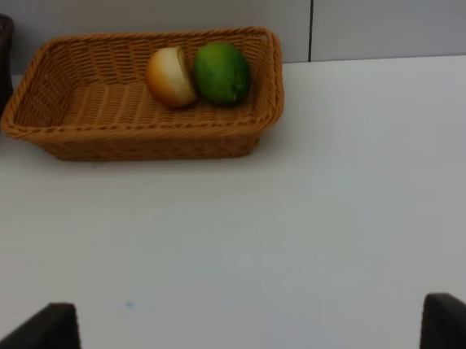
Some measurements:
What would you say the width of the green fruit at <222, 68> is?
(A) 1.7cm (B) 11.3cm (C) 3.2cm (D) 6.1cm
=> (D) 6.1cm
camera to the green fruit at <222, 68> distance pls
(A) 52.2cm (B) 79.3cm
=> (A) 52.2cm
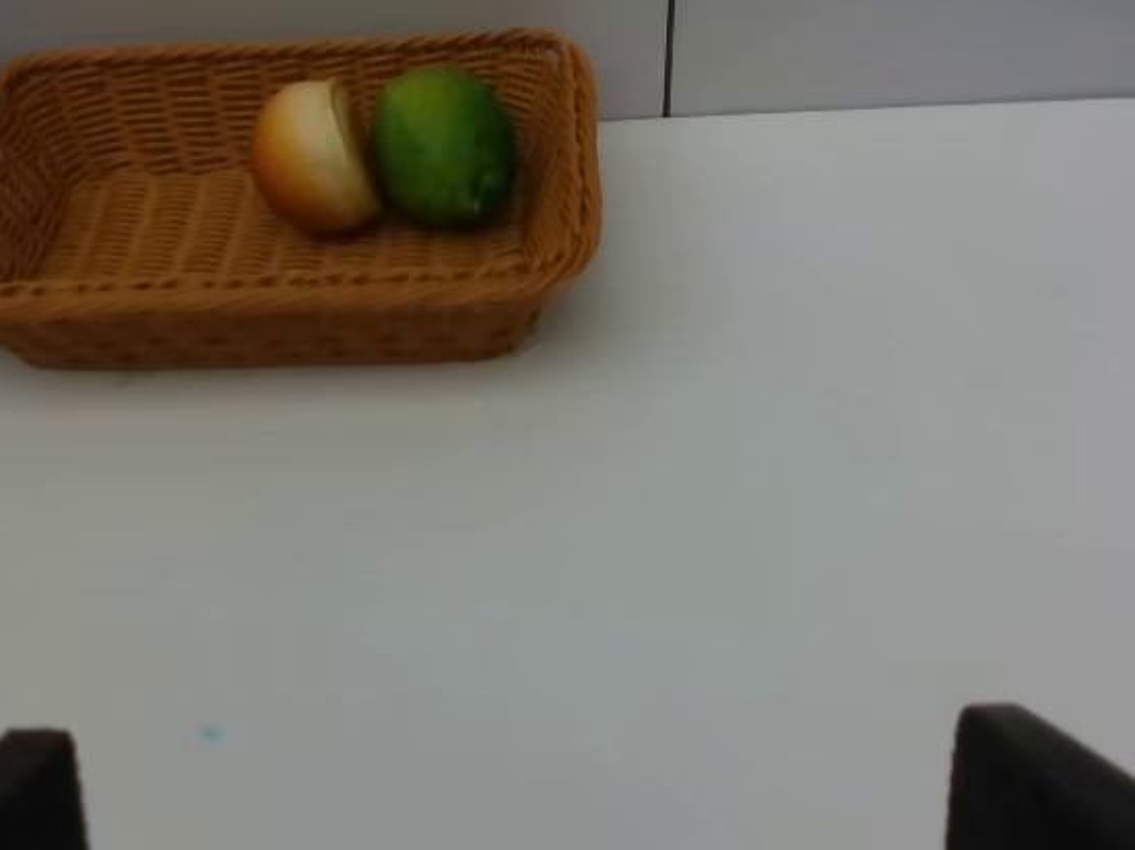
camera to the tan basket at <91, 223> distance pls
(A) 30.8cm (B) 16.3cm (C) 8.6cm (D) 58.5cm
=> (D) 58.5cm
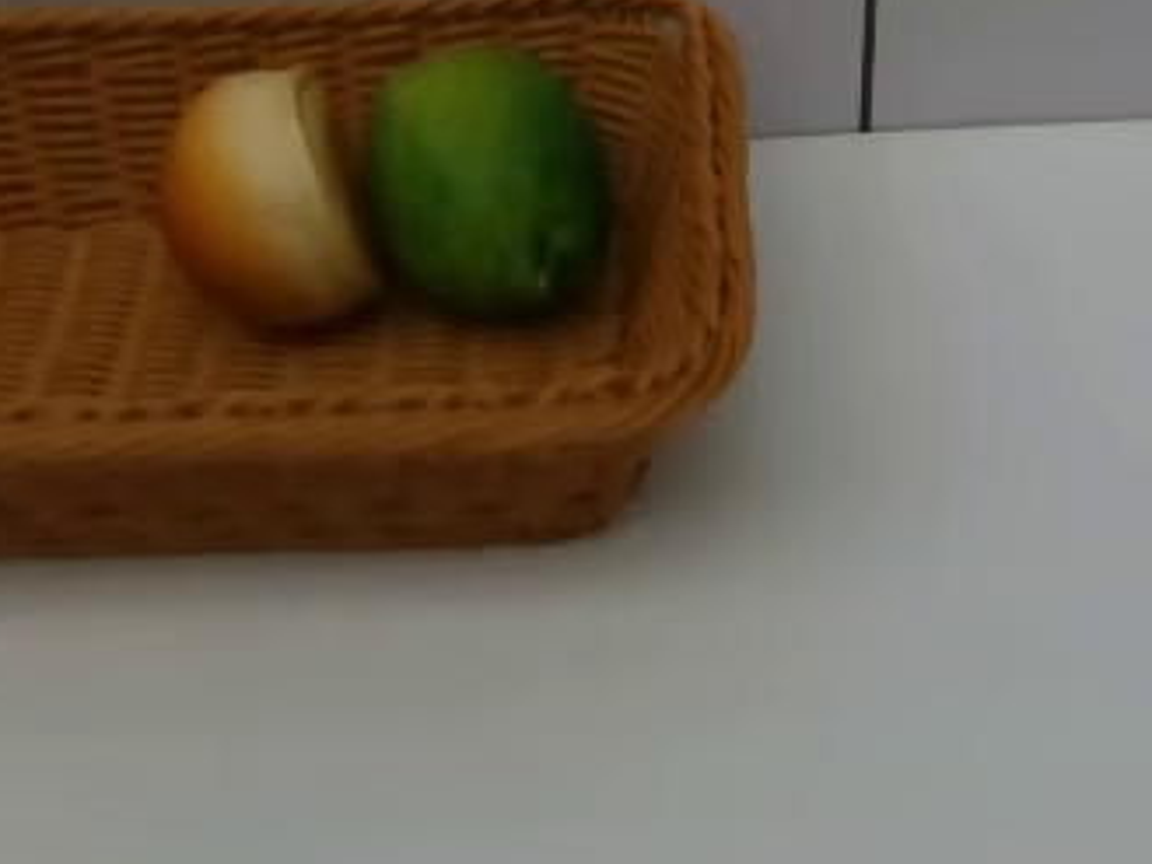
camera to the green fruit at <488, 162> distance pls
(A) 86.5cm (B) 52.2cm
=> (B) 52.2cm
